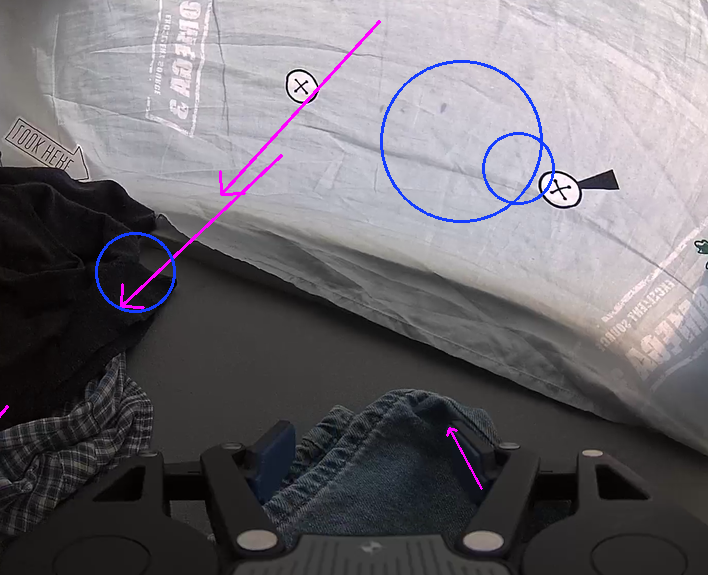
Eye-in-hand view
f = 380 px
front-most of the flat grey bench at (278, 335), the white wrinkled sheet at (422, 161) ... white wrinkled sheet
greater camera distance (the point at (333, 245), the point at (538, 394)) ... point at (333, 245)
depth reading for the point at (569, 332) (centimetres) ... 27.1
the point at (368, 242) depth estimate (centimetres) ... 32.3
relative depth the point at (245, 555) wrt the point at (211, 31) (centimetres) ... -20.3
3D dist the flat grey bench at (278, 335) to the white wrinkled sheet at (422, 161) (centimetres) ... 17.8
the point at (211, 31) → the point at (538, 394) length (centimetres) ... 40.0
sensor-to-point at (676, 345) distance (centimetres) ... 21.4
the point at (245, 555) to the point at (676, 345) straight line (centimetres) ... 31.3
